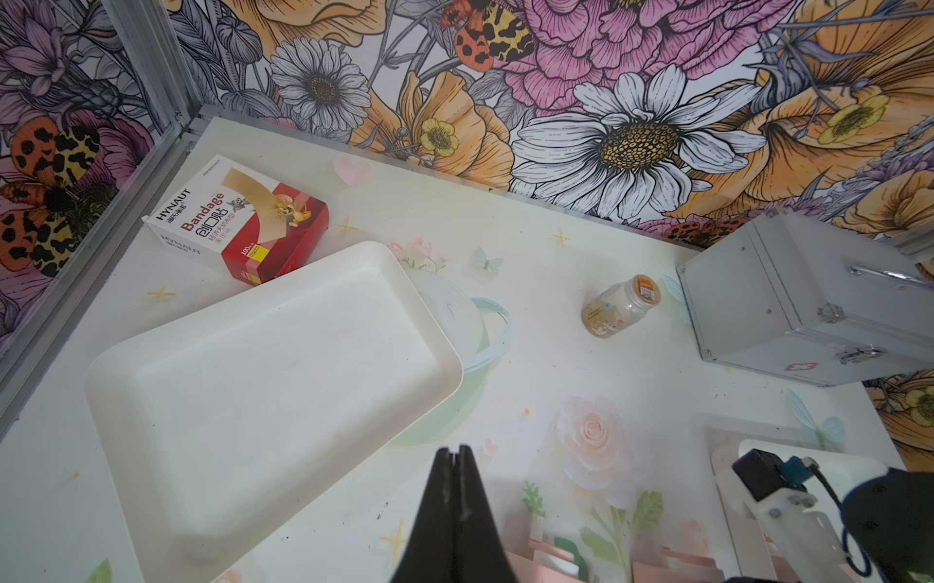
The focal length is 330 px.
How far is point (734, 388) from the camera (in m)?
0.49
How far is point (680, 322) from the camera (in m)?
0.52
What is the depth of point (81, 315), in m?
0.31
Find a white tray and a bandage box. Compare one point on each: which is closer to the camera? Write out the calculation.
White tray: pixel (116, 363), depth ~ 27.2 cm
Bandage box: pixel (237, 222), depth ~ 34.0 cm
Comparison: 27.2 < 34.0
Answer: white tray
